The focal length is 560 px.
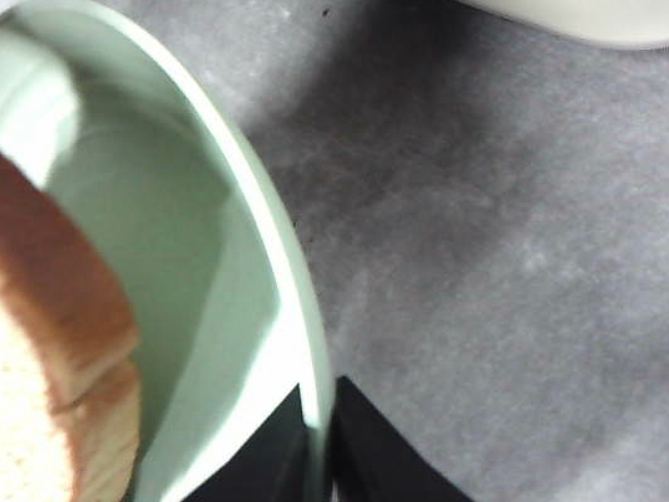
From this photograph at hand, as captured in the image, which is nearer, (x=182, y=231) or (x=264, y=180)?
(x=264, y=180)

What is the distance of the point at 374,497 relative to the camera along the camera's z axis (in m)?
0.076

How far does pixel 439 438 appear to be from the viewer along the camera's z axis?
8.01 inches

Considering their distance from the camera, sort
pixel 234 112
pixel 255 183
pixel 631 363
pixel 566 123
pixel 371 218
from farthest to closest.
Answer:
pixel 234 112 → pixel 371 218 → pixel 566 123 → pixel 631 363 → pixel 255 183

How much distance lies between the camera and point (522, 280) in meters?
0.200

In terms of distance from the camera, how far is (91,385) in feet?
0.381

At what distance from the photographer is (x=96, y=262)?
11.7 centimetres

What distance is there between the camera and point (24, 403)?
11.5 cm

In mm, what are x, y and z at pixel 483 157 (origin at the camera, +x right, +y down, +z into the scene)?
(56, -35, 213)

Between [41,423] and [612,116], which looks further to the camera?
[612,116]

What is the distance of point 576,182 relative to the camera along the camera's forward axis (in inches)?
7.80

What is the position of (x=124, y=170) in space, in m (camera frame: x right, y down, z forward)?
(-0.061, -0.023, 0.162)

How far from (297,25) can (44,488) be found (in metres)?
0.214

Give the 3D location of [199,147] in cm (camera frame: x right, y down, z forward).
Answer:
(-3.5, -2.7, 14.6)

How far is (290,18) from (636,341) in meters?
0.199

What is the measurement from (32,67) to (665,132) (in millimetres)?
196

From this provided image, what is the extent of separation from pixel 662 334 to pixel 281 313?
4.97 inches

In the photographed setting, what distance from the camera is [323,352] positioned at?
0.097 meters

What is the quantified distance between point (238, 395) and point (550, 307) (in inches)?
4.45

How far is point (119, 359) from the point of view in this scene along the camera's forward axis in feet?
0.392

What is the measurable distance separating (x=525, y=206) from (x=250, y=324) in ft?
0.377

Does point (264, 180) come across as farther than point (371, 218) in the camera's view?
No

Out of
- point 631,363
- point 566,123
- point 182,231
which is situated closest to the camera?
point 182,231
